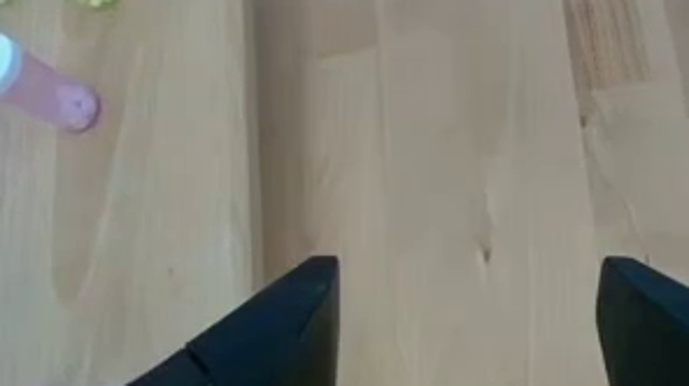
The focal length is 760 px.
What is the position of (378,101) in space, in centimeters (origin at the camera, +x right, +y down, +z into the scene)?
(1.7, -4.6, 37.7)

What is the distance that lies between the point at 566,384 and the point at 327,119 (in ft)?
0.562

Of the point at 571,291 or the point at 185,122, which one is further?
the point at 185,122

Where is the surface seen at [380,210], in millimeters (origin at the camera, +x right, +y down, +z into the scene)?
(18, 8, 361)

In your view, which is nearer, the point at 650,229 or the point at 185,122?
the point at 650,229

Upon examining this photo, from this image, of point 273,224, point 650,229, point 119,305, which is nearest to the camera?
point 650,229

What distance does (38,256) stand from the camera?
0.367 metres

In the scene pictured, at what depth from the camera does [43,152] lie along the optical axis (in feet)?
1.252

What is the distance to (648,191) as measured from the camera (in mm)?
322

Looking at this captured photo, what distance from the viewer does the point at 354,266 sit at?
0.359 metres

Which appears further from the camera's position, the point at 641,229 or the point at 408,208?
the point at 408,208

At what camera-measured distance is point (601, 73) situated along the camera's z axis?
0.342 meters

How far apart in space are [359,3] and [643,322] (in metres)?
0.329

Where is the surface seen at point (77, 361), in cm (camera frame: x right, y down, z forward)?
(-11.7, 7.5, 34.5)

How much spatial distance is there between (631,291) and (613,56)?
278 millimetres

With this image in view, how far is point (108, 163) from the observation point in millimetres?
366

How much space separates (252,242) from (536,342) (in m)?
0.130

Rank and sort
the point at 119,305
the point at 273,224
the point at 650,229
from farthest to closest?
1. the point at 273,224
2. the point at 119,305
3. the point at 650,229

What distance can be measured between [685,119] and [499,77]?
0.286ft

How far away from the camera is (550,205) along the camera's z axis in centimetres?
33.5

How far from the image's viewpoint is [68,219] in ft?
1.202

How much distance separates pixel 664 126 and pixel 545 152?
0.176 feet

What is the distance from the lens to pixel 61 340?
0.350m
